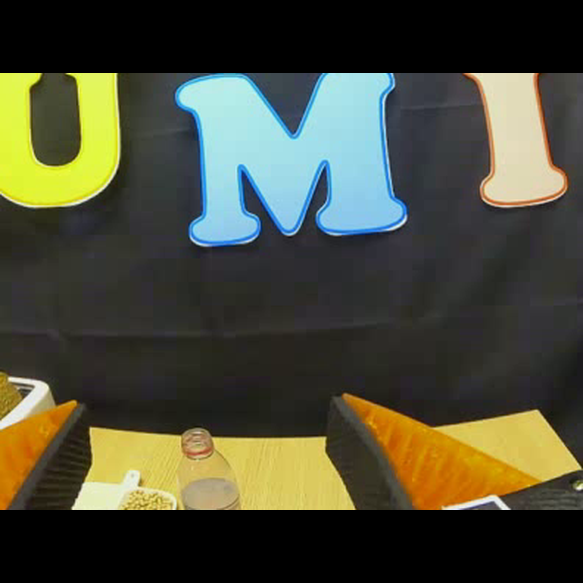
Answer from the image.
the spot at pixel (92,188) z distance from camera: 699 mm
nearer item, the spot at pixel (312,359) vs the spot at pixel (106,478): the spot at pixel (106,478)
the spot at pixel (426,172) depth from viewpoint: 696 mm
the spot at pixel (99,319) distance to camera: 761 mm
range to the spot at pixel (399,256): 727 mm
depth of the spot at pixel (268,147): 691 mm
